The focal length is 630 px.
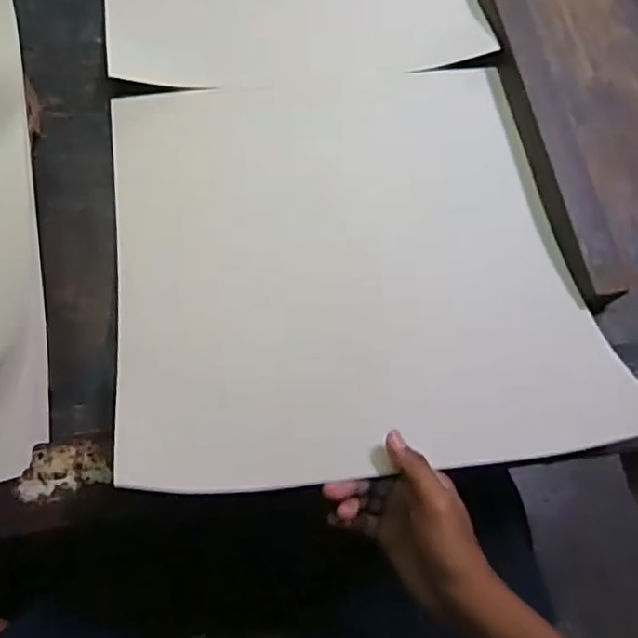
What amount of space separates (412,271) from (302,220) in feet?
0.50

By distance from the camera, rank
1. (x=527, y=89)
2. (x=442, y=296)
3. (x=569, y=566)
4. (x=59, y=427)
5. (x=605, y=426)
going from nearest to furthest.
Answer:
(x=59, y=427) < (x=605, y=426) < (x=527, y=89) < (x=442, y=296) < (x=569, y=566)

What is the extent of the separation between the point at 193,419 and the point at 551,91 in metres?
0.57

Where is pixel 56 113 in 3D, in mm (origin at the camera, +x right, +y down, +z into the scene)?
(-284, -222, 643)

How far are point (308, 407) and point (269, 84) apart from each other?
41.1 centimetres

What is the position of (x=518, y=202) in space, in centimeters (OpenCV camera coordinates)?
(21.2, -12.8, 68.6)

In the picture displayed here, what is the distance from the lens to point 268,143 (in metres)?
0.78

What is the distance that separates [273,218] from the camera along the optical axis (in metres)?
0.80

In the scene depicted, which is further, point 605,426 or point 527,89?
point 527,89

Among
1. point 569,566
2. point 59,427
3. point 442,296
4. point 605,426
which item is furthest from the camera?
point 569,566

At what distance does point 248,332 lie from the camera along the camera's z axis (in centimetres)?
81.7

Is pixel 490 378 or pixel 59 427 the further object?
pixel 490 378

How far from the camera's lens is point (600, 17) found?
78.4 centimetres

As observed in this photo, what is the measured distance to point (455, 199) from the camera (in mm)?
730

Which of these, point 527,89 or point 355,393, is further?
point 355,393

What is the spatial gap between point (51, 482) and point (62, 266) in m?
0.21

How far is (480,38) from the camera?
0.72 metres

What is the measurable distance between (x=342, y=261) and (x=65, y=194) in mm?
344

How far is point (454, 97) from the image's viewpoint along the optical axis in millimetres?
729

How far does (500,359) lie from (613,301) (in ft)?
0.42

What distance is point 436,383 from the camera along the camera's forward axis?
76.4 cm

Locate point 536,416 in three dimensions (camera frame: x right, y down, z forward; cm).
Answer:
(22.3, 9.7, 68.0)

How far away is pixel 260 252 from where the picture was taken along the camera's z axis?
80.8cm
